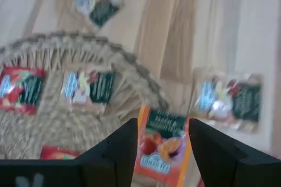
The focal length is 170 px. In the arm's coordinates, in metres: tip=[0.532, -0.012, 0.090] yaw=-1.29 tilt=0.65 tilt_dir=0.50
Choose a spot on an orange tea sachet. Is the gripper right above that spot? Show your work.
Orange tea sachet: at (161, 144)
Where the gripper would land: (168, 131)
Offset right in the image ≈ -0.008 m
Offset up in the image ≈ -0.014 m
Image right, in the arm's axes = (cos(yaw), sin(yaw)) = (cos(-1.29), sin(-1.29)) = (0.277, -0.961)
Image up, in the arm's axes = (-sin(yaw), cos(yaw)) = (0.961, 0.277)
Move = offset right × image right + offset up × image up = -0.008 × (0.277, -0.961) + (-0.014) × (0.961, 0.277) = (-0.016, 0.004) m
Target = tip + move = (0.532, -0.012) + (-0.016, 0.004) = (0.516, -0.008) m
Length of the move = √((-0.016)² + 0.004²) = 0.016 m
Lined up (within 0.02 m)? 0.016 < 0.02, so yes
